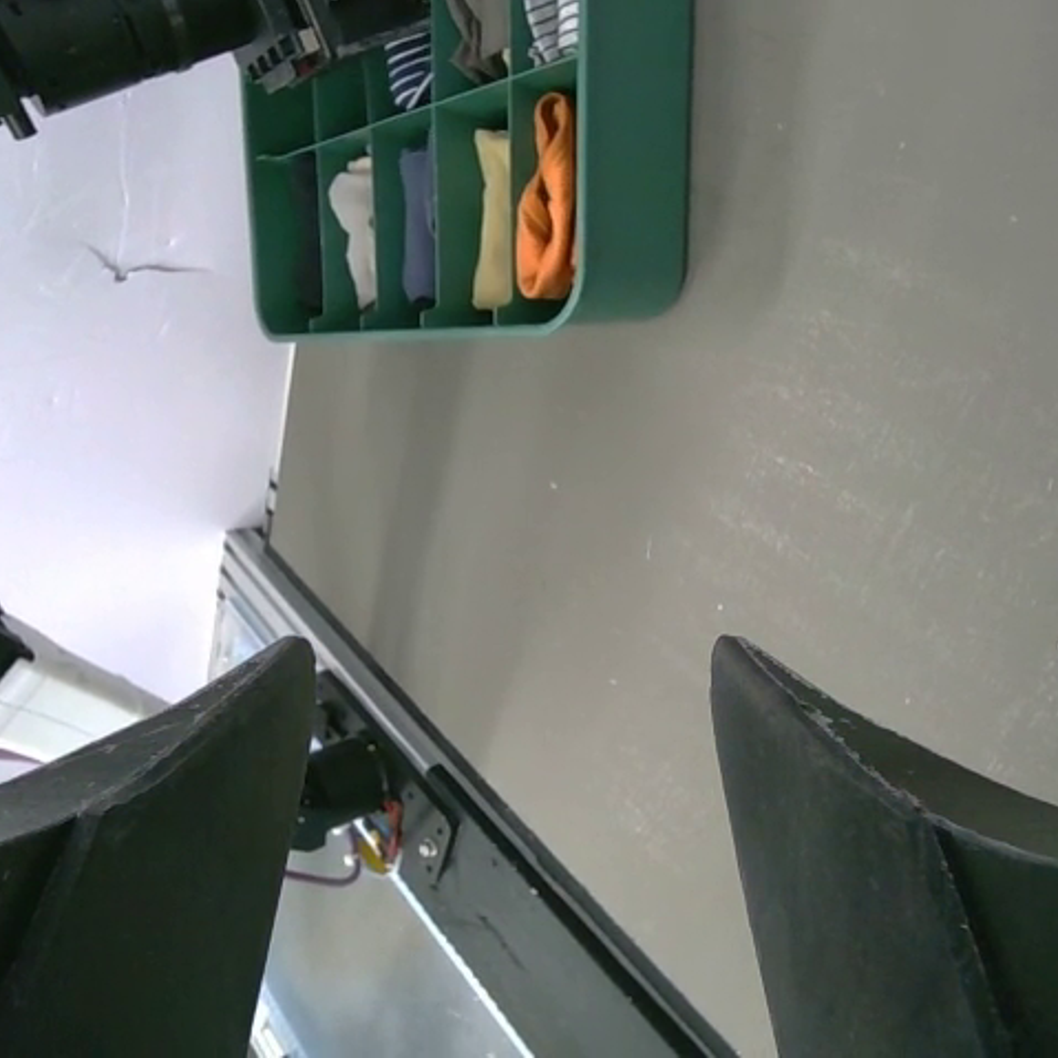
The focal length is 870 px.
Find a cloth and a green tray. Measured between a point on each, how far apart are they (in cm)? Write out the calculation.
Cloth: at (551, 195), depth ≈ 39.6 cm
Green tray: at (630, 73), depth ≈ 36.9 cm
Gap in the image plane ≈ 5.4 cm
Depth gap = 39.6 − 36.9 = 2.7 cm
Straight-line distance = √(gap in the image plane² + depth gap²) = √(5.4² + 2.7²) = 6.0 cm
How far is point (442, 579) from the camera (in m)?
0.613
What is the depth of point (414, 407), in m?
0.610
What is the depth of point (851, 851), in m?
0.085
